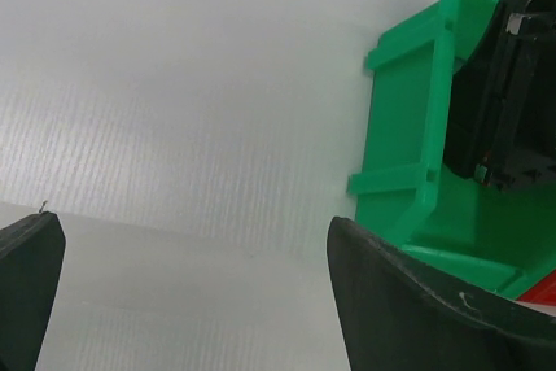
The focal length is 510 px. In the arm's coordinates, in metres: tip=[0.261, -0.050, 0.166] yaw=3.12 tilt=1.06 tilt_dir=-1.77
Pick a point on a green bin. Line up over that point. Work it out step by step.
Green bin: at (500, 240)
Going straight down, the gripper lands at: (125, 231)
Error right in the image ~ 0.251 m
Error up in the image ~ -0.005 m
Image right, in the arm's axes = (cos(yaw), sin(yaw)) = (cos(3.12), sin(3.12)) = (-1.000, 0.022)
Image up, in the arm's axes = (-sin(yaw), cos(yaw)) = (-0.022, -1.000)
Move = error right * image right + error up * image up = 0.251 * (-1.000, 0.022) + (-0.005) * (-0.022, -1.000) = (-0.251, 0.011) m
Target = tip + move = (0.261, -0.050) + (-0.251, 0.011) = (0.010, -0.039) m
Distance to move = sqrt((-0.251)**2 + 0.011**2) = 0.251 m
Lined up before moving (within 0.02 m)? 0.251 >= 0.02, so no
